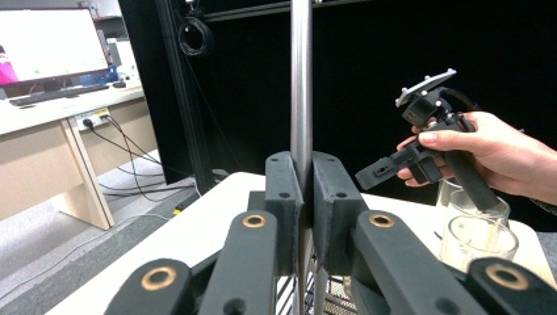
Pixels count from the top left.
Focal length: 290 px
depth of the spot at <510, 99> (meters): 0.898
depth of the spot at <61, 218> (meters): 1.826
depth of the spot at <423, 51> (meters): 0.957
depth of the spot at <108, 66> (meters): 1.844
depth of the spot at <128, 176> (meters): 2.267
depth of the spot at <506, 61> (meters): 0.864
